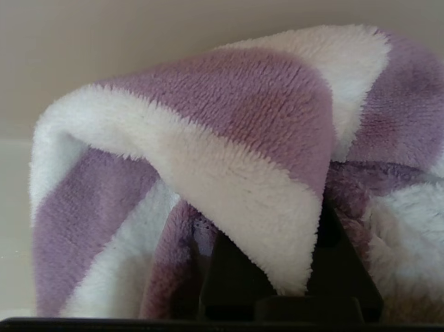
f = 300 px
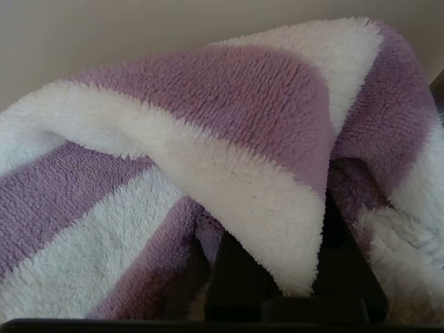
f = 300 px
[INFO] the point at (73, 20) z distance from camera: 13.4 cm.
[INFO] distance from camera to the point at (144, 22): 13.5 cm.
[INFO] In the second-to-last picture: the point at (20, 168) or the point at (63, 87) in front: The point at (63, 87).
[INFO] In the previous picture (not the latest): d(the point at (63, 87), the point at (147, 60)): 5.9 cm.
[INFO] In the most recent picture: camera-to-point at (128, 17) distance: 13.4 cm.
